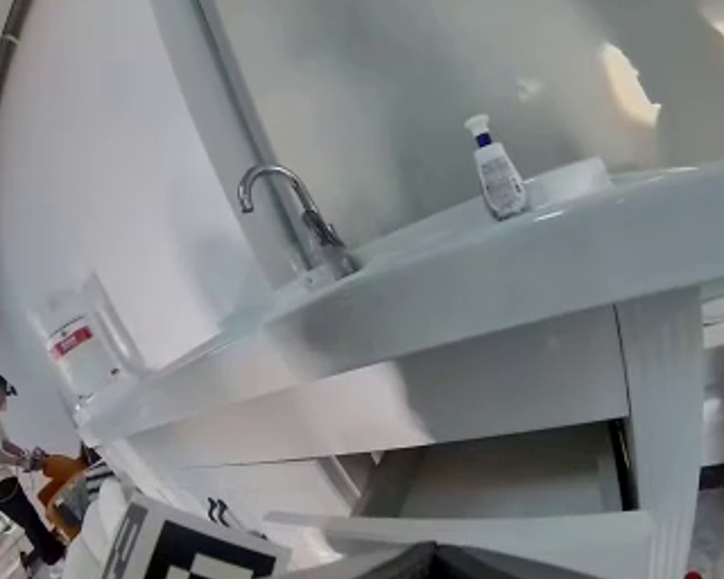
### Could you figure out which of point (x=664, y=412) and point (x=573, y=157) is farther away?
Point (x=573, y=157) is deeper.

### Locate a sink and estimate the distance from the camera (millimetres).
(x=507, y=272), 143mm

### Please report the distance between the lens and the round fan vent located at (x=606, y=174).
I can't find the round fan vent in this picture.

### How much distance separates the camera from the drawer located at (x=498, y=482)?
Somewhere near 288mm.

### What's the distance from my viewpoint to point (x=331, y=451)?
300mm or so.

